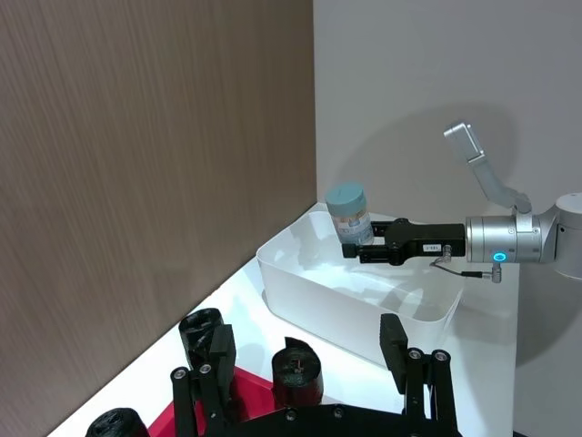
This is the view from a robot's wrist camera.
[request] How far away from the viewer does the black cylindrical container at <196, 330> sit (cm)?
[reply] roughly 36 centimetres
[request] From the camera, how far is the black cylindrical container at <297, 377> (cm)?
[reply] roughly 31 centimetres
